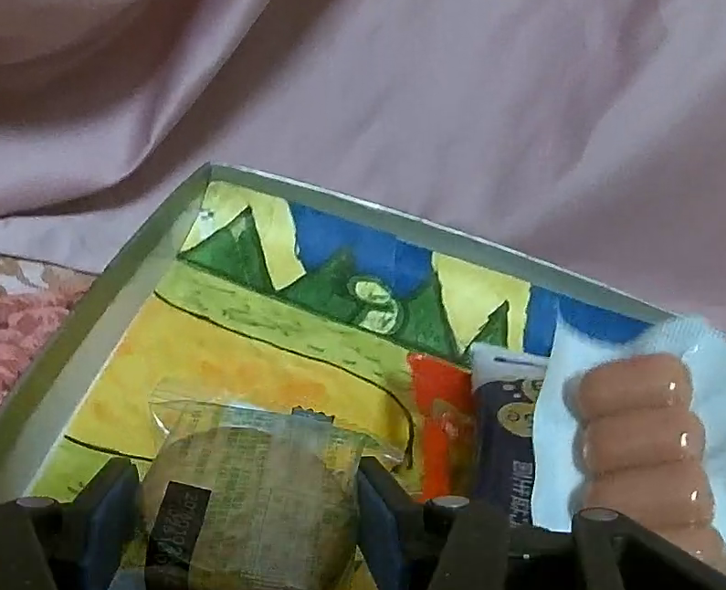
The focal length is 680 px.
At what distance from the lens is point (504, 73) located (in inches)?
15.93

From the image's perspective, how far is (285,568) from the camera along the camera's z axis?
0.394ft

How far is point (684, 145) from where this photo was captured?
0.397m

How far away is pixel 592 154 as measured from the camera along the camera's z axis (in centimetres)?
40.9

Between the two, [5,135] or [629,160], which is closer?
[5,135]

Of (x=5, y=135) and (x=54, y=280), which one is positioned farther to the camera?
(x=5, y=135)

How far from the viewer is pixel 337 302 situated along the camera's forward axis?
31.4 cm

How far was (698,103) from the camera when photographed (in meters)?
0.379

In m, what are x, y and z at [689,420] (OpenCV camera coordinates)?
(0.077, 0.028, 0.145)

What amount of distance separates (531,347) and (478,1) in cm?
21.4

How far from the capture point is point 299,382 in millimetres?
258

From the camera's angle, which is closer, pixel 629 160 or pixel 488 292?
pixel 488 292

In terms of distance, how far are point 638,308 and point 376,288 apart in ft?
0.465

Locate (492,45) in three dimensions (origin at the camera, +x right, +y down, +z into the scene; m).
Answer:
(0.085, -0.153, 0.400)

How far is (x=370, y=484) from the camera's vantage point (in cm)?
12.6

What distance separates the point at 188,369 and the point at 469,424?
11.1 cm

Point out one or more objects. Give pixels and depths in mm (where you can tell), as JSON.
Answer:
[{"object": "clear wrapper", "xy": [246, 521]}, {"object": "open box", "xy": [90, 320], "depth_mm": 214}]

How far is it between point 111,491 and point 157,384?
12.3 cm
